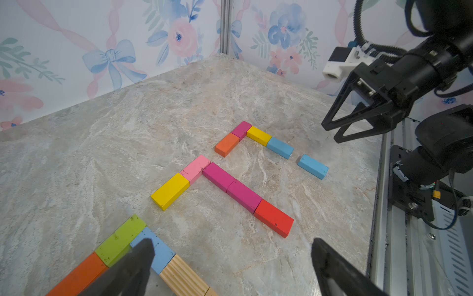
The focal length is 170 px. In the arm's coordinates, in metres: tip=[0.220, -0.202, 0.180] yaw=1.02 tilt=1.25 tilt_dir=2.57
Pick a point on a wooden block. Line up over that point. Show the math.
Wooden block: pixel (178, 274)
Going straight down, the gripper lands at: (223, 289)
Error right in the picture ≈ -0.060 m
Error up in the picture ≈ 0.011 m
Picture right, in the arm's axes = (cos(yaw), sin(yaw)) = (cos(1.02), sin(1.02)) = (0.523, 0.852)
Picture up, in the arm's axes = (-sin(yaw), cos(yaw)) = (-0.852, 0.523)
Move = error right × picture right + error up × picture up = -0.060 × (0.523, 0.852) + 0.011 × (-0.852, 0.523) = (-0.041, -0.045) m
Target = tip + move = (0.220, -0.202) + (-0.041, -0.045) = (0.179, -0.247) m
Distance to move = √((-0.041)² + (-0.045)²) = 0.061 m
Lined up to begin with (within 0.02 m)? 0.061 ≥ 0.02, so no
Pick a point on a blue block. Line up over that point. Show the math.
Blue block: pixel (319, 170)
Going straight down, the gripper lands at: (223, 289)
Error right in the picture ≈ 0.195 m
Error up in the picture ≈ 0.188 m
Picture right, in the arm's axes = (cos(yaw), sin(yaw)) = (cos(1.02), sin(1.02)) = (0.523, 0.852)
Picture up, in the arm's axes = (-sin(yaw), cos(yaw)) = (-0.852, 0.523)
Move = error right × picture right + error up × picture up = 0.195 × (0.523, 0.852) + 0.188 × (-0.852, 0.523) = (-0.058, 0.264) m
Target = tip + move = (0.220, -0.202) + (-0.058, 0.264) = (0.162, 0.062) m
Distance to move = √((-0.058)² + 0.264²) = 0.270 m
Lined up to begin with (within 0.02 m)? 0.270 ≥ 0.02, so no
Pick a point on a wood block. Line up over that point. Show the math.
Wood block: pixel (270, 215)
Going straight down, the gripper lands at: (223, 289)
Error right in the picture ≈ 0.072 m
Error up in the picture ≈ 0.090 m
Picture right, in the arm's axes = (cos(yaw), sin(yaw)) = (cos(1.02), sin(1.02)) = (0.523, 0.852)
Picture up, in the arm's axes = (-sin(yaw), cos(yaw)) = (-0.852, 0.523)
Move = error right × picture right + error up × picture up = 0.072 × (0.523, 0.852) + 0.090 × (-0.852, 0.523) = (-0.039, 0.108) m
Target = tip + move = (0.220, -0.202) + (-0.039, 0.108) = (0.181, -0.094) m
Distance to move = √((-0.039)² + 0.108²) = 0.115 m
Lined up to begin with (within 0.02 m)? 0.115 ≥ 0.02, so no
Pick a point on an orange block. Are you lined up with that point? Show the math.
Orange block: pixel (92, 267)
Going straight down, the gripper lands at: (223, 289)
Error right in the picture ≈ -0.169 m
Error up in the picture ≈ 0.017 m
Picture right, in the arm's axes = (cos(yaw), sin(yaw)) = (cos(1.02), sin(1.02)) = (0.523, 0.852)
Picture up, in the arm's axes = (-sin(yaw), cos(yaw)) = (-0.852, 0.523)
Move = error right × picture right + error up × picture up = -0.169 × (0.523, 0.852) + 0.017 × (-0.852, 0.523) = (-0.103, -0.135) m
Target = tip + move = (0.220, -0.202) + (-0.103, -0.135) = (0.117, -0.337) m
Distance to move = √((-0.103)² + (-0.135)²) = 0.170 m
Lined up (within 0.02 m)? 0.170 ≥ 0.02, so no
